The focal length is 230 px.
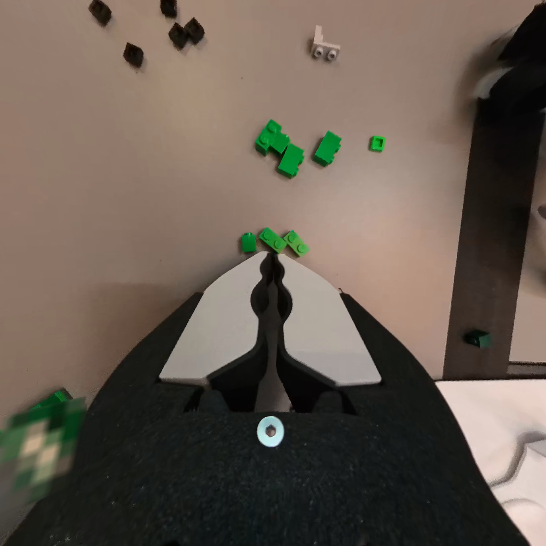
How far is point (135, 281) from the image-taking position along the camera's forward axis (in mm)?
140

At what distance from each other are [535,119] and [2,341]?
0.36 metres

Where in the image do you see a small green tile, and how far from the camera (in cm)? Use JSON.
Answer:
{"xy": [377, 144], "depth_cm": 14.3}

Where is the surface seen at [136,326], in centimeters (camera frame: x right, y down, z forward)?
(-8.5, 3.3, 14.2)

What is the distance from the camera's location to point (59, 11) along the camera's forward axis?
0.417ft

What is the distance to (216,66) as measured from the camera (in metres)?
0.14

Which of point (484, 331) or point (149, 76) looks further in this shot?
point (484, 331)

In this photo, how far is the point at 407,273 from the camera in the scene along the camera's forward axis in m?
0.15

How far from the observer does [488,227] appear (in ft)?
0.50

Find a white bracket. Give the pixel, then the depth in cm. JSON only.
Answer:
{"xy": [325, 44], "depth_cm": 13.1}

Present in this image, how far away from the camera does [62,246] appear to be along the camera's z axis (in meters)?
0.14

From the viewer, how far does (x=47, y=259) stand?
136 millimetres

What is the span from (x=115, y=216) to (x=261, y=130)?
0.10 metres

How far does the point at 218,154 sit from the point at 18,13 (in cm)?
12.8

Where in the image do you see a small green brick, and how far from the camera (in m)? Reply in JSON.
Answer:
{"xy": [248, 242], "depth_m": 0.136}

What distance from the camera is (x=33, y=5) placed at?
0.413ft

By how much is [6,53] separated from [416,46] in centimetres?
23.7

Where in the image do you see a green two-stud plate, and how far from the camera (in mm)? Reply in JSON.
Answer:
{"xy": [272, 240], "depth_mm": 136}

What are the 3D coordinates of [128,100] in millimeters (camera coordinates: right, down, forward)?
(-84, -100, 133)
